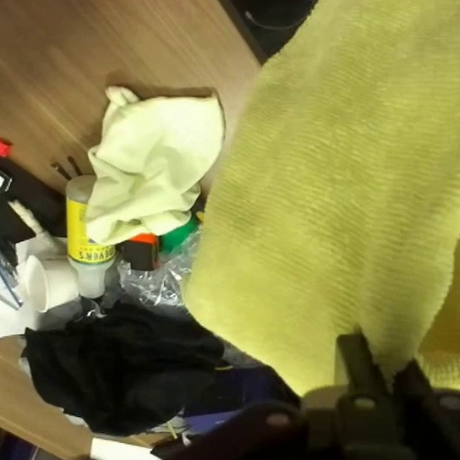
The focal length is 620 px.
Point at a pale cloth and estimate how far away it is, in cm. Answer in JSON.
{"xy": [156, 163], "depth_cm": 81.4}
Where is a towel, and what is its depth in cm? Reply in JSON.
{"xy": [342, 197], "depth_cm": 16.7}
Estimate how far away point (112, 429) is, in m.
1.05
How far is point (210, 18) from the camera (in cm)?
68.2
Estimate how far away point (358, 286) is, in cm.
16.5
